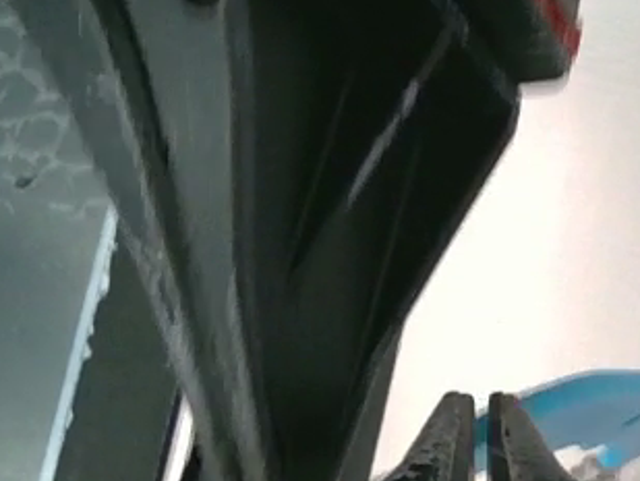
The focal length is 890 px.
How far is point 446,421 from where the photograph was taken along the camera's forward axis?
126mm

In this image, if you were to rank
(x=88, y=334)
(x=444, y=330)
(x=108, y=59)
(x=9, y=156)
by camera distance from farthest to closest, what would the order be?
(x=9, y=156) → (x=88, y=334) → (x=444, y=330) → (x=108, y=59)

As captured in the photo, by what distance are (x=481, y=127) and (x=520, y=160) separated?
21.9 centimetres

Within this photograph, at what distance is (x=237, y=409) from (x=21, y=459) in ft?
1.178

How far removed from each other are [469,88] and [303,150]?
1.23 inches

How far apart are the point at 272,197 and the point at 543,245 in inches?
9.40

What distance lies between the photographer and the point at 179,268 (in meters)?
0.129

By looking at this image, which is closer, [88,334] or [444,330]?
[444,330]

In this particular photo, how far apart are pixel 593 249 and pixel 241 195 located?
0.800ft

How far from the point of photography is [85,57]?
4.95 inches

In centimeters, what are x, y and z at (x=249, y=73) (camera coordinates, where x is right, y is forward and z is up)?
(-0.8, 11.5, 2.0)

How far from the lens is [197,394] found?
134 mm

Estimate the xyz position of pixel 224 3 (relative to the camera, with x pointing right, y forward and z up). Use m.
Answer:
(-0.010, 0.111, 0.028)

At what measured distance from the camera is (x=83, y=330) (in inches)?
17.84

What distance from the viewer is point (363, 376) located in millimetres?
144

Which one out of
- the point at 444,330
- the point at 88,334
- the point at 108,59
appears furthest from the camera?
the point at 88,334

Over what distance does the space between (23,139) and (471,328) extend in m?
0.269

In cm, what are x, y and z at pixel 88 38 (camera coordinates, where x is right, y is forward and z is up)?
(-2.9, 12.4, 2.6)

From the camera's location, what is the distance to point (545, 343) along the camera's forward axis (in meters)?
0.338

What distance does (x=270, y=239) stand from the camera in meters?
0.127

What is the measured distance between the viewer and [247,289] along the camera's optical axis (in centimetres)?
12.5
